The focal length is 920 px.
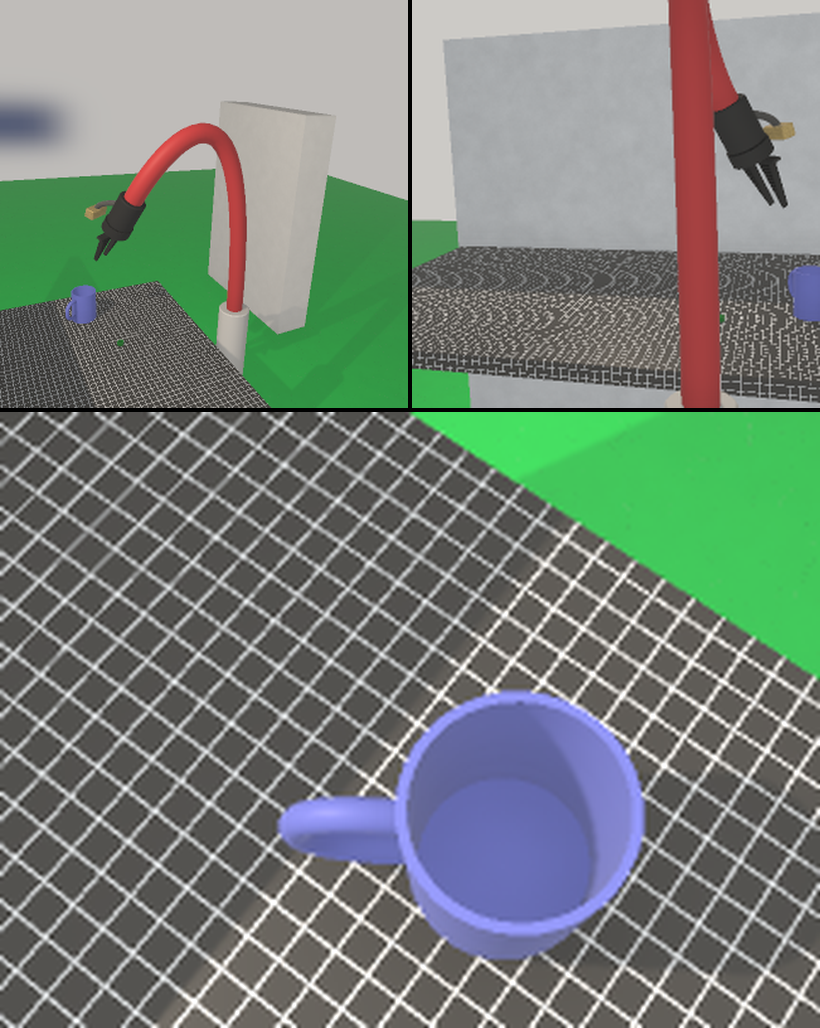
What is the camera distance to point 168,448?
0.380 metres

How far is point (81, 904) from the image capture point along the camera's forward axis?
12.67 inches

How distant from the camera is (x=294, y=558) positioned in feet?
1.186

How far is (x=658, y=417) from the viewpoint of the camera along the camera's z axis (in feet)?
3.863

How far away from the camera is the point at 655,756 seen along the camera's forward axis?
32.9 centimetres

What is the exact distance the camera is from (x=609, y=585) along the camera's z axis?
0.352 metres

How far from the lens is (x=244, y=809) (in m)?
0.330

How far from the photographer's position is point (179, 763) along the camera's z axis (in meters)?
0.337
